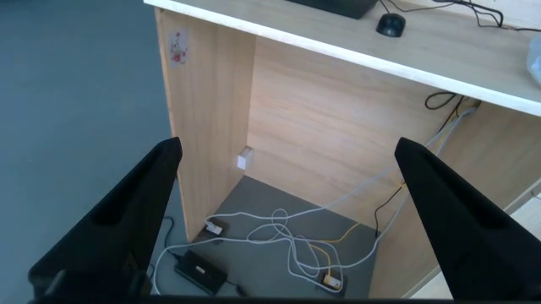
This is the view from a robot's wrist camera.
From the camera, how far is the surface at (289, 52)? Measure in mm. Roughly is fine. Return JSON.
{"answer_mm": 1020}
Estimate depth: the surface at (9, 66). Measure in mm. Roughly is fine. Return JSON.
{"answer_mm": 1977}
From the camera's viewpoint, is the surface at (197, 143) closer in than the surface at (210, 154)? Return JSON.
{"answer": true}
